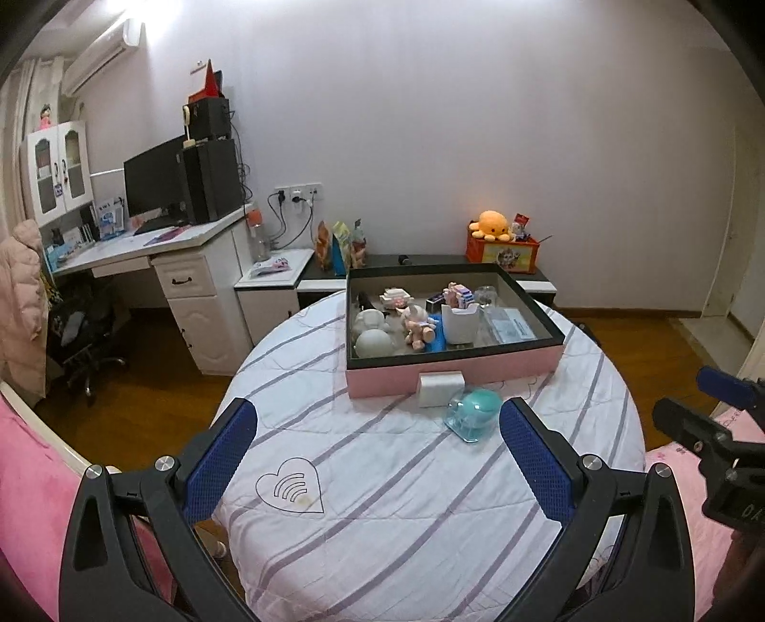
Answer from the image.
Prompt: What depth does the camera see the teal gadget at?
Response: 27.8 centimetres

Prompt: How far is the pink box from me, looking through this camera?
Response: 31.8 centimetres

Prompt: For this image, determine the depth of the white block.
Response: 30.6 centimetres

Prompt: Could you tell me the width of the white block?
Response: 5.5 centimetres

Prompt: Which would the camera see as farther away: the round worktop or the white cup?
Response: the white cup

